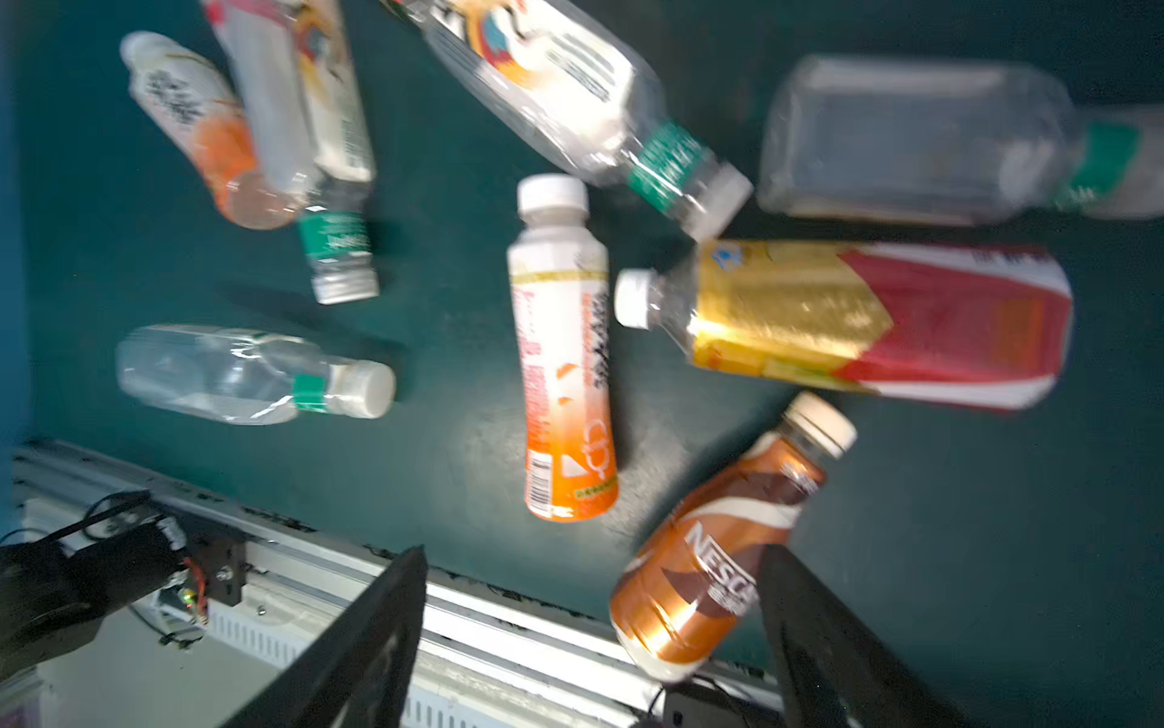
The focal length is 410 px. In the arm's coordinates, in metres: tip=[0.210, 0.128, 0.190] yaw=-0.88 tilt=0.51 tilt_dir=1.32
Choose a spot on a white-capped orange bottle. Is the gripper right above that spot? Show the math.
White-capped orange bottle: at (559, 269)
Going straight down, the gripper lands at: (667, 399)
Error right in the image ≈ -0.052 m
Error up in the image ≈ 0.075 m
Image right, in the arm's axes = (cos(yaw), sin(yaw)) = (cos(-0.88), sin(-0.88)) = (0.637, -0.771)
Image up, in the arm's axes = (-sin(yaw), cos(yaw)) = (0.771, 0.637)
Move = error right × image right + error up × image up = -0.052 × (0.637, -0.771) + 0.075 × (0.771, 0.637) = (0.025, 0.088) m
Goal = tip + move = (0.210, 0.128) + (0.025, 0.088) = (0.235, 0.216) m
Distance to move = √(0.025² + 0.088²) = 0.091 m
Lined up (within 0.02 m)? 0.091 ≥ 0.02, so no
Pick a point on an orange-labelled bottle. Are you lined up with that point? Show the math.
Orange-labelled bottle: at (685, 589)
Going straight down, the gripper lands at: (667, 399)
Error right in the image ≈ 0.016 m
Error up in the image ≈ -0.082 m
Image right, in the arm's axes = (cos(yaw), sin(yaw)) = (cos(-0.88), sin(-0.88)) = (0.637, -0.771)
Image up, in the arm's axes = (-sin(yaw), cos(yaw)) = (0.771, 0.637)
Move = error right × image right + error up × image up = 0.016 × (0.637, -0.771) + (-0.082) × (0.771, 0.637) = (-0.053, -0.065) m
Goal = tip + move = (0.210, 0.128) + (-0.053, -0.065) = (0.157, 0.063) m
Distance to move = √((-0.053)² + (-0.065)²) = 0.084 m
Lined up (within 0.02 m)? 0.084 ≥ 0.02, so no
